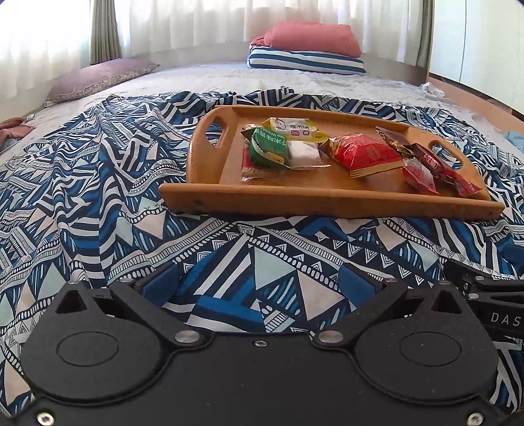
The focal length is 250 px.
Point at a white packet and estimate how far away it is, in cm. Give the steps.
Position in the image: (304, 153)
Opposite edges: (289, 154), (319, 152)
Size in pixels = sqrt((319 - 289)^2 + (154 - 152)^2) = 30 px
Real size: about 3.1 cm
Distance = focal length * real size / size in pixels = 250 * 3.1 / 30 = 25.8 cm
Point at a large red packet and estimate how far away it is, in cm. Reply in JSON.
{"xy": [364, 152], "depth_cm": 21.4}
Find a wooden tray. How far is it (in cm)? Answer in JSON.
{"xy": [327, 202], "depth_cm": 18.7}
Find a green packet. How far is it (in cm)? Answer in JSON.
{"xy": [269, 147], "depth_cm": 22.3}
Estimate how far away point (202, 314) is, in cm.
12.3
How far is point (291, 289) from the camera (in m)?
0.142
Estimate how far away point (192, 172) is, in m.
0.200
